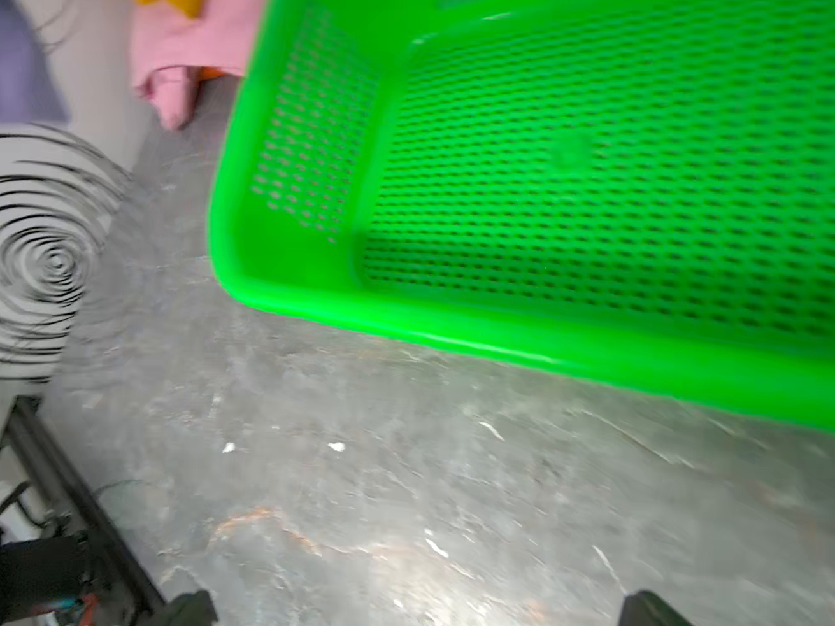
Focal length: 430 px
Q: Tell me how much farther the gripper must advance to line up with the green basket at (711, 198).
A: ~0.165 m.
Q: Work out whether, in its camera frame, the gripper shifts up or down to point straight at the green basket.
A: Up.
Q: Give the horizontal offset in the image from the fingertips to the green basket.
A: Right: 0.146 m.
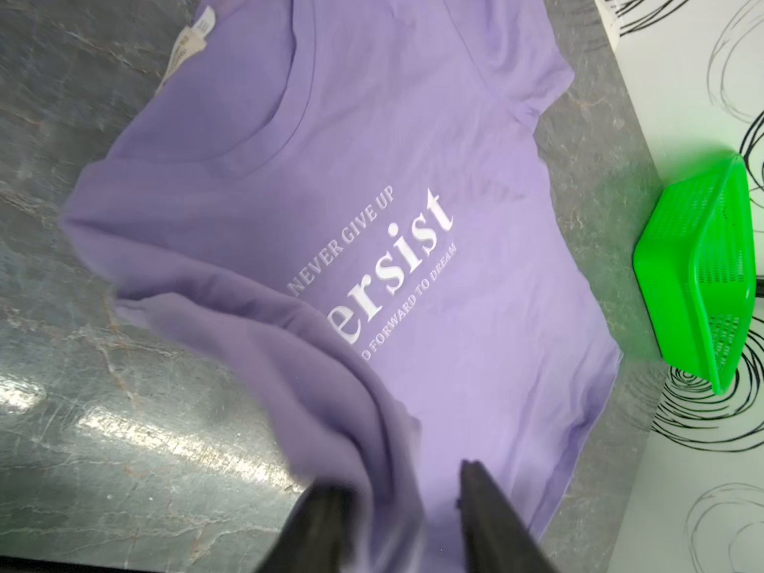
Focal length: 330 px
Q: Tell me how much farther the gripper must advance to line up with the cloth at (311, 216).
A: ~0.177 m.
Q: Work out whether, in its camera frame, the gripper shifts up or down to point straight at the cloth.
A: Up.
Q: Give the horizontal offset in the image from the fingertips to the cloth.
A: Left: 0.066 m.
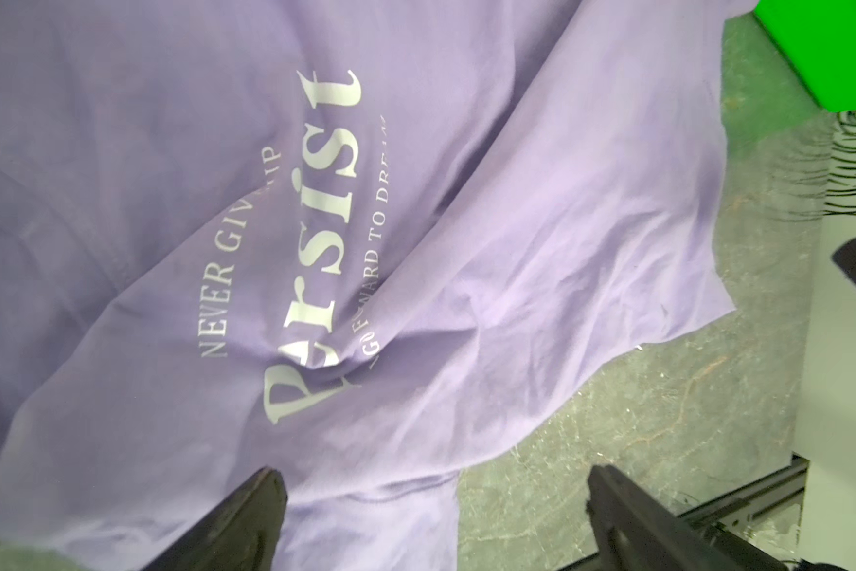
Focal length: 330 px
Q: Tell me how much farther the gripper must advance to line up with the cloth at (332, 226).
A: ~0.115 m.
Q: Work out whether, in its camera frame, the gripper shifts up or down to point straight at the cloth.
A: Up.
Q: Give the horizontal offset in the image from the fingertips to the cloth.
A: Left: 0.057 m.
